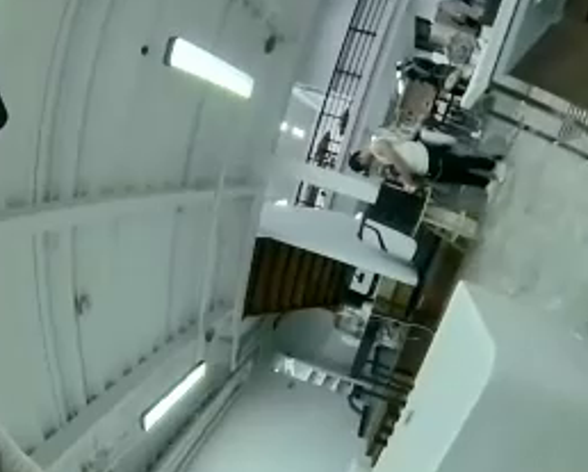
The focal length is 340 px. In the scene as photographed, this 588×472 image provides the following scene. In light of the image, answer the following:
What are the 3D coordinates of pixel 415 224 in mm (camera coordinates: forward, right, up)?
(3556, 1278, 153)

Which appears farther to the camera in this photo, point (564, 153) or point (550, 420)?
point (564, 153)

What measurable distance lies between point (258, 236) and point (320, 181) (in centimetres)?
117.6

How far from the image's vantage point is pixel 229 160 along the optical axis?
411.2 cm

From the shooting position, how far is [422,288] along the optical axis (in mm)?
4207

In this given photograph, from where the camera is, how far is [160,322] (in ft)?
12.091

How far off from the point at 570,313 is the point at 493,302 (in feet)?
1.732

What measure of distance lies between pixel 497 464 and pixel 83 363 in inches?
121.24

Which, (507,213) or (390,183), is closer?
(507,213)

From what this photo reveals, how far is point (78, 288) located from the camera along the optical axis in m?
2.502

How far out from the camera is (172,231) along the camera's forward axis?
3471mm

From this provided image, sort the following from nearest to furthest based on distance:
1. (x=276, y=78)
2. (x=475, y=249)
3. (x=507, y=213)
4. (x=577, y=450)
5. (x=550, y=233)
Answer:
1. (x=577, y=450)
2. (x=550, y=233)
3. (x=507, y=213)
4. (x=475, y=249)
5. (x=276, y=78)

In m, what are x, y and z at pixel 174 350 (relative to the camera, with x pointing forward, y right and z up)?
(3.794, -1.396, -1.235)

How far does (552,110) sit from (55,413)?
3.803m

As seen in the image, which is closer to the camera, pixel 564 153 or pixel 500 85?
pixel 500 85

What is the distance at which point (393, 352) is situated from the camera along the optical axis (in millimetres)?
4275

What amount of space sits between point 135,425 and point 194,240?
2.101 meters

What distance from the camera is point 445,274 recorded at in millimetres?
4071

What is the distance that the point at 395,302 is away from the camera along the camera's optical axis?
4385 millimetres

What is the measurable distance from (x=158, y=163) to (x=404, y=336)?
3.362m

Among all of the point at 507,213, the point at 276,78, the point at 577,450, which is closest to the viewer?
the point at 577,450

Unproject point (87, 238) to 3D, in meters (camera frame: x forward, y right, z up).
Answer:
(2.498, -1.518, 0.035)

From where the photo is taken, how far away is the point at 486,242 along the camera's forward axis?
10.309 ft
